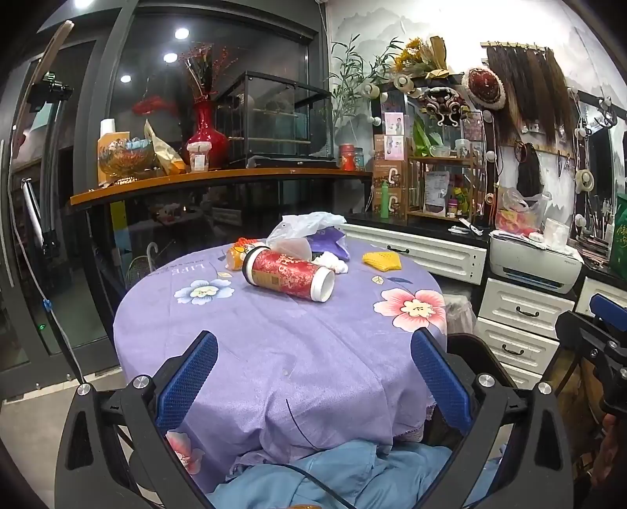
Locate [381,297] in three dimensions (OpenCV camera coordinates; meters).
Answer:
(0.131, 0.068, 0.453)

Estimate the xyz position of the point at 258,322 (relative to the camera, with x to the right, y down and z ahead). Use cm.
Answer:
(-9.1, 9.8, 37.6)

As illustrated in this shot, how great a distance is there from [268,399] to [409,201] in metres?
1.216

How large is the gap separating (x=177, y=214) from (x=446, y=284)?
2100mm

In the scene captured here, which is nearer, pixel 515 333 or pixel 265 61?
pixel 515 333

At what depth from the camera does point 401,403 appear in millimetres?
265

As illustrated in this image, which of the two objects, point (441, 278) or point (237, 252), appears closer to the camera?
point (237, 252)

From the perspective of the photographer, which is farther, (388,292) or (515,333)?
(515,333)

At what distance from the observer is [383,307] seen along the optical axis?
417 mm

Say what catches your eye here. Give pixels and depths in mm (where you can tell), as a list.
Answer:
- crumpled white tissue (333, 262)
- clear plastic bag (310, 225)
- orange packet (237, 255)
- purple flowered cloth (274, 345): 322 mm
- red vase (206, 137)
- yellow foam net (382, 261)

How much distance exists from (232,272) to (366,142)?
50.03 inches

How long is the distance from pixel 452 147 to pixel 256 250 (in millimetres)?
1192

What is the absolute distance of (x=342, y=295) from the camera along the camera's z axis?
468mm

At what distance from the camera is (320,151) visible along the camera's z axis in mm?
1390

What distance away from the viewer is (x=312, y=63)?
1.442 m

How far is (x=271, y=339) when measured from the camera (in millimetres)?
334

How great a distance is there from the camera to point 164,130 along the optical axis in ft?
7.930

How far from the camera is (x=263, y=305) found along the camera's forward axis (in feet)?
1.428
